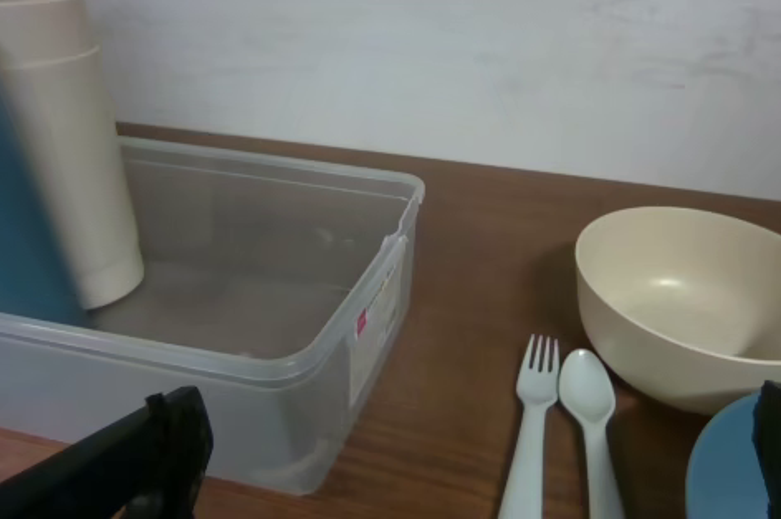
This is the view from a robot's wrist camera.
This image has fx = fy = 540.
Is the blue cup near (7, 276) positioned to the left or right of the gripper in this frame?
Left.

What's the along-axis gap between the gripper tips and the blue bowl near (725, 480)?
8.9 centimeters.

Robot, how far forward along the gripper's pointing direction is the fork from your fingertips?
18.8 centimeters.

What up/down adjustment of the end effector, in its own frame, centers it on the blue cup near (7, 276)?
6.9 centimeters down.

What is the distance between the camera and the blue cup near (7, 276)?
27.3 centimeters.

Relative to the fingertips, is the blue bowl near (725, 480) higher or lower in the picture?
Lower.

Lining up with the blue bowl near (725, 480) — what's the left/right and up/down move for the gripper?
10.9 centimeters to the right, 12.4 centimeters down.

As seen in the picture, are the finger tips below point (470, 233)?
Yes.

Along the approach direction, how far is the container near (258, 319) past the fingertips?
23.7 centimeters.

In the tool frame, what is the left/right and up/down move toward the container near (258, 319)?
14.7 centimeters to the left, 14.7 centimeters down.

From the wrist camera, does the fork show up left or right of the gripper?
Right.

